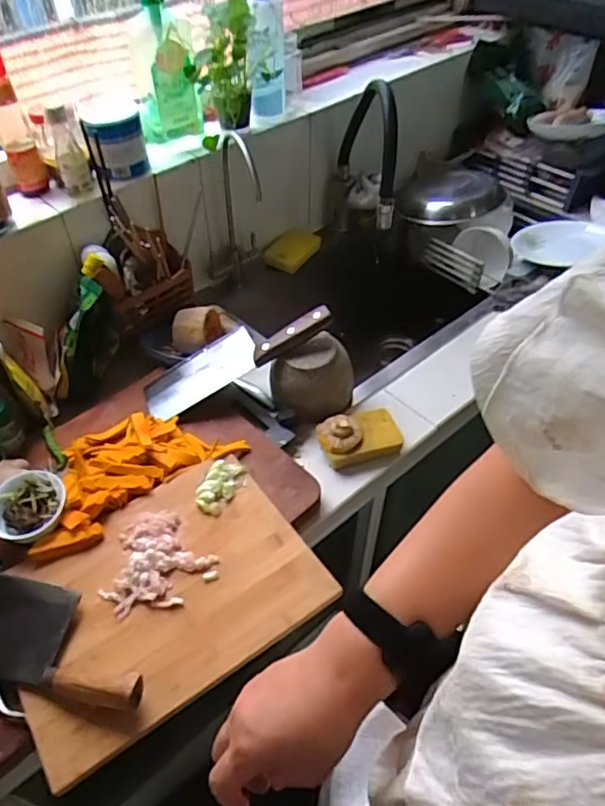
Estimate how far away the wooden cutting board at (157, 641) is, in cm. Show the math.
Endpoints: (27, 722), (295, 530)
Physical span ~ 37.5 cm
Span in pixels = sqrt((295 - 27)**2 + (722 - 530)**2) = 330 px
Focal length ~ 570 px
Depth = focal length * physical span / span in pixels = 570 * 37.5 / 330 = 64.8 cm
